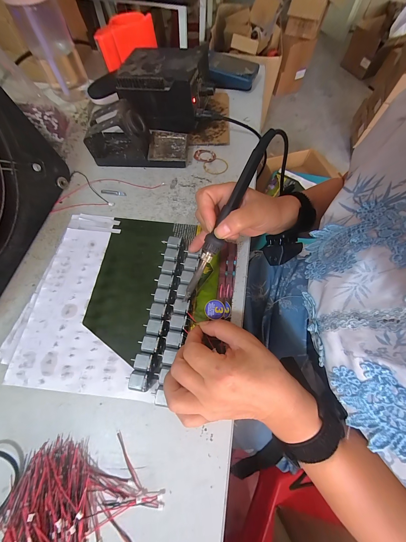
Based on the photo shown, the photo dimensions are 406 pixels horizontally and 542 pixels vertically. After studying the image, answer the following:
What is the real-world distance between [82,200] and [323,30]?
8.715 ft

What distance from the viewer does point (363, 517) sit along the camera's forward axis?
18.1 centimetres

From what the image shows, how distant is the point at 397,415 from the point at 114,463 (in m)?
0.256

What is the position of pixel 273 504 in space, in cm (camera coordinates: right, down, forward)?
(14.7, 48.3, 44.3)

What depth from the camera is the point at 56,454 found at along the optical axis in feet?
0.708

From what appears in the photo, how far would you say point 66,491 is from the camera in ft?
0.657

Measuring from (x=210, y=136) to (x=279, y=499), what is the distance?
0.741 m

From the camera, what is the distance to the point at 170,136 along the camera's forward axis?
0.394 meters

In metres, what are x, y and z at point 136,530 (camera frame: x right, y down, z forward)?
(-0.061, 0.238, 0.196)

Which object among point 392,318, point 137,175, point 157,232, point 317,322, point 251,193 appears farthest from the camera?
point 137,175

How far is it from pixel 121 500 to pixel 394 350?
27.6 cm

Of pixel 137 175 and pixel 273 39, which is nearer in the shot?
pixel 137 175

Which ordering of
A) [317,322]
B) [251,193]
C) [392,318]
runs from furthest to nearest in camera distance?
[251,193]
[317,322]
[392,318]

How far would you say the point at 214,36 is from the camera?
46.81 inches

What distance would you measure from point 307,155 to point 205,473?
5.352 ft

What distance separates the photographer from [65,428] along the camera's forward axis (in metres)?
0.227

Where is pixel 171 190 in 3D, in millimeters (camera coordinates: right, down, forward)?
(-54, -136, 362)

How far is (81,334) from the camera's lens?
0.264m

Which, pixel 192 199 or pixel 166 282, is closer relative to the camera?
pixel 166 282

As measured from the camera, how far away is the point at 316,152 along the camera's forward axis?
55.16 inches

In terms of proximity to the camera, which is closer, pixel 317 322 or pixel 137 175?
pixel 317 322

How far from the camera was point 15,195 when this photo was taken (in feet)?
0.945

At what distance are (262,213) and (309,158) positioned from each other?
1.480 metres
